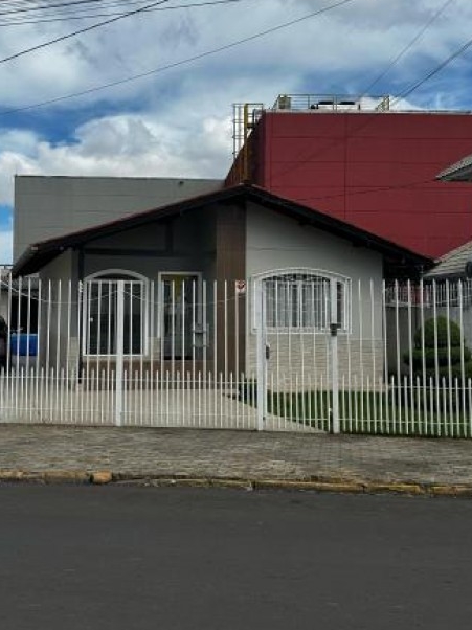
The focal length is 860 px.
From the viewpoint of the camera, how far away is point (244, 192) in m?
19.3

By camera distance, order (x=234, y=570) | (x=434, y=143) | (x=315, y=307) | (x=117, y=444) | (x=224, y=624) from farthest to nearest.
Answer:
(x=434, y=143), (x=315, y=307), (x=117, y=444), (x=234, y=570), (x=224, y=624)

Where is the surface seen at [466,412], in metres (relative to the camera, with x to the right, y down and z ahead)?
(3.16, 1.34, 12.24)

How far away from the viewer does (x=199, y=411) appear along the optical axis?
502 inches

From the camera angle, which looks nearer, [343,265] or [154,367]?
[154,367]

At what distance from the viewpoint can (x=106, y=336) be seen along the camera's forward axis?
1673cm

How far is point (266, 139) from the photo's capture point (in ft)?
121

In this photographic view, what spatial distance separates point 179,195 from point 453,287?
35.1 m

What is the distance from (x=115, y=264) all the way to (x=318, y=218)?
4.90 meters

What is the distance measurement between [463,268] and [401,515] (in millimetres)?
17621

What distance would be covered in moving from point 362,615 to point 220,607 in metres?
0.80

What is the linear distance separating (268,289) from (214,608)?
48.6 feet

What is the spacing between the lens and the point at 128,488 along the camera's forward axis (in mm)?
9056

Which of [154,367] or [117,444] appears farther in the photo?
[154,367]

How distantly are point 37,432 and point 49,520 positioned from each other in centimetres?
514

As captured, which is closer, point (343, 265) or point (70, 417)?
point (70, 417)

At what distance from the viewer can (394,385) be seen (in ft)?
40.5

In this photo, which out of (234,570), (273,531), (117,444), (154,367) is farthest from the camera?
(154,367)

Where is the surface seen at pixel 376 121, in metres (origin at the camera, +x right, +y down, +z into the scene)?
(6.01, -8.30, 37.12)

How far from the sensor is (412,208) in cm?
3724

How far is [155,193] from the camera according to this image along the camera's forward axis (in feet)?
160

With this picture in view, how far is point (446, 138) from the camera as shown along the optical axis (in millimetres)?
37008

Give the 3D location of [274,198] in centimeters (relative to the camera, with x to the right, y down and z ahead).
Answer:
(86, -263, 1937)
